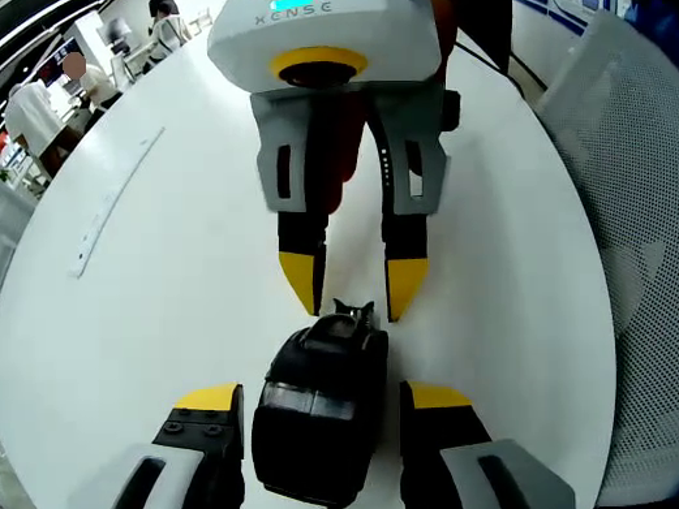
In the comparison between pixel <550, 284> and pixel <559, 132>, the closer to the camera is pixel <550, 284>.
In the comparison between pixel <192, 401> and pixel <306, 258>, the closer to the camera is pixel <192, 401>.
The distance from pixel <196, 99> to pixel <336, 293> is 0.48 metres.
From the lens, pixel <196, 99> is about 0.42 metres away.
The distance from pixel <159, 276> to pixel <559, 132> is 0.46 metres.
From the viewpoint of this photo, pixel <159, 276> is 0.22 metres away.
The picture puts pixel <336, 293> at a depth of 0.18 metres.
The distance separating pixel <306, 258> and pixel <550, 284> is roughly 0.17 metres.
